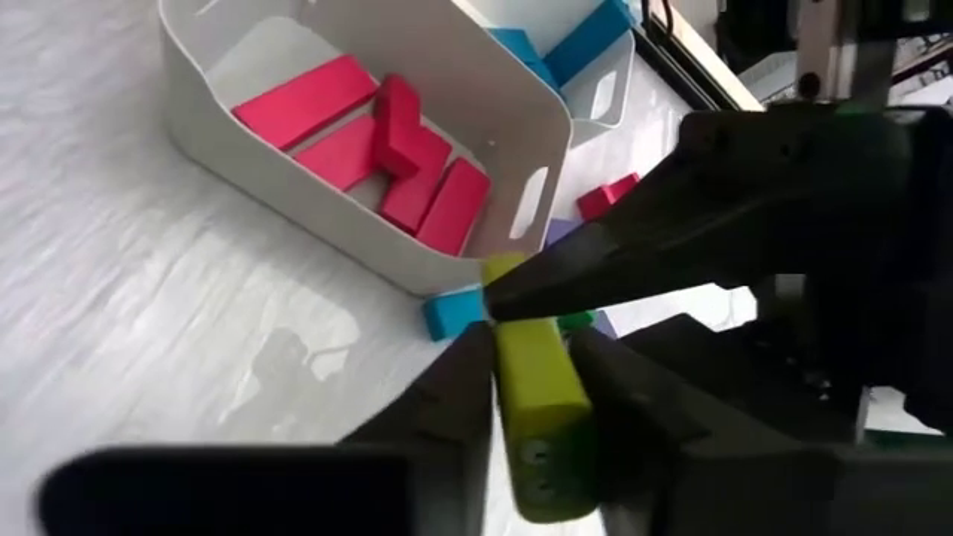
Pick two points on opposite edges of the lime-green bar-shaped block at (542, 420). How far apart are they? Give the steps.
Actual size ~ 1.4 cm
Edges: (504, 425), (591, 415)
Size in pixels = sqrt((591 - 504)**2 + (425 - 415)**2) = 88 px
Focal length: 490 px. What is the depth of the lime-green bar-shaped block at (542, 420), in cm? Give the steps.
Depth = focal length * actual size / size in pixels = 490 * 1.4 / 88 = 7.8 cm
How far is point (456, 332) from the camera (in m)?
0.29
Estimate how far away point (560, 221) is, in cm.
37.7
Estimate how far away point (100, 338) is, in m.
0.20
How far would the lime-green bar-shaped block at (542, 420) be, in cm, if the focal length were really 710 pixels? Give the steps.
Depth = focal length * actual size / size in pixels = 710 * 1.4 / 88 = 11.3 cm
